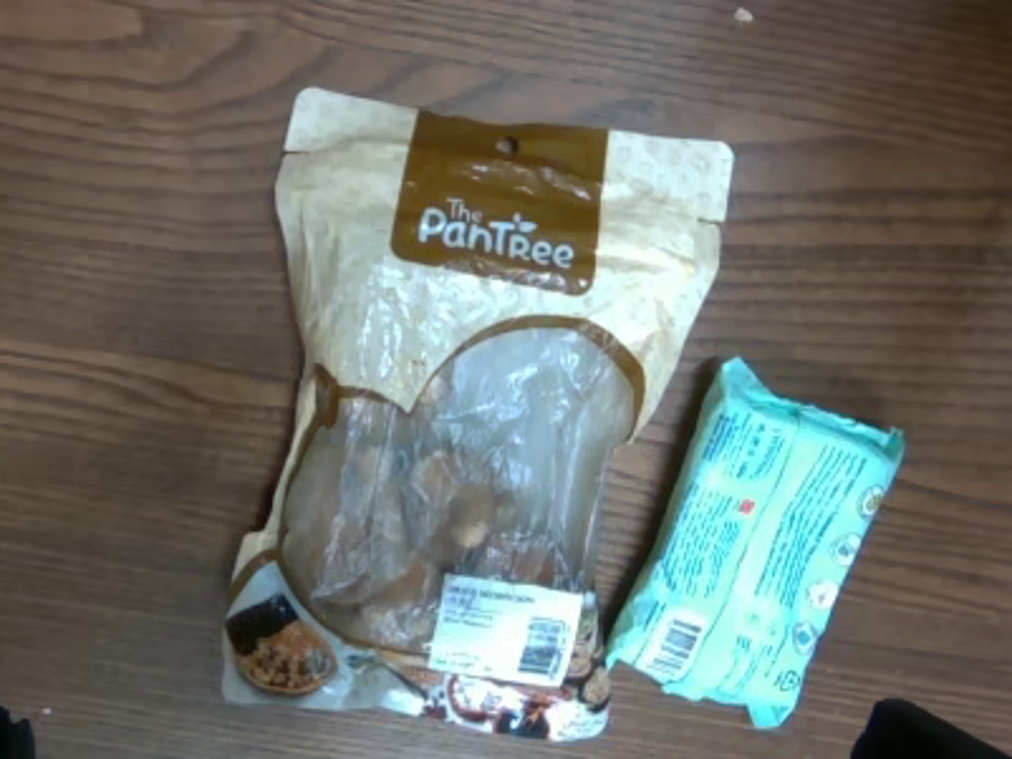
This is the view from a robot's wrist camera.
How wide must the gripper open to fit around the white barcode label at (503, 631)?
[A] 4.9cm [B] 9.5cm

A

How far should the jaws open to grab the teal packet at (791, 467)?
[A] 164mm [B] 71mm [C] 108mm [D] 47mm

B

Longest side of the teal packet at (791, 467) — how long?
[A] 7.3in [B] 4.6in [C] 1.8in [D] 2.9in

B

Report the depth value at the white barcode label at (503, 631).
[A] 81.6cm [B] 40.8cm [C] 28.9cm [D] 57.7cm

C

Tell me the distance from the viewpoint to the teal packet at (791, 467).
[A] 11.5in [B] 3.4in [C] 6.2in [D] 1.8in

A

